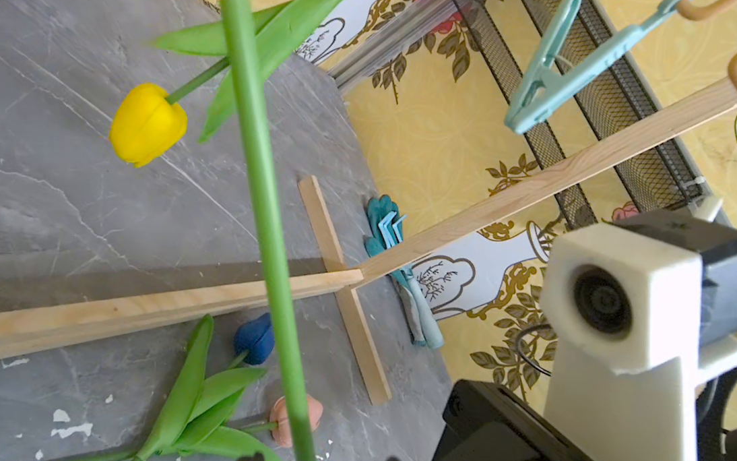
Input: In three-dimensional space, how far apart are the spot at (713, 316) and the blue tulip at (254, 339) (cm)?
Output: about 30.0 centimetres
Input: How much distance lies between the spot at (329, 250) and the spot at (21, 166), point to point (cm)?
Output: about 34.3 centimetres
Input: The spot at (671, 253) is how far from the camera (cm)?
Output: about 13.1 centimetres
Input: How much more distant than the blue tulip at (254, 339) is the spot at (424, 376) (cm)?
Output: about 31.1 centimetres
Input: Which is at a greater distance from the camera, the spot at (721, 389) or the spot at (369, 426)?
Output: the spot at (369, 426)
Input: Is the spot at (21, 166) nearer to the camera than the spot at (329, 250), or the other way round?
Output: the spot at (21, 166)
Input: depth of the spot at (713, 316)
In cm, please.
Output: about 13.6 centimetres
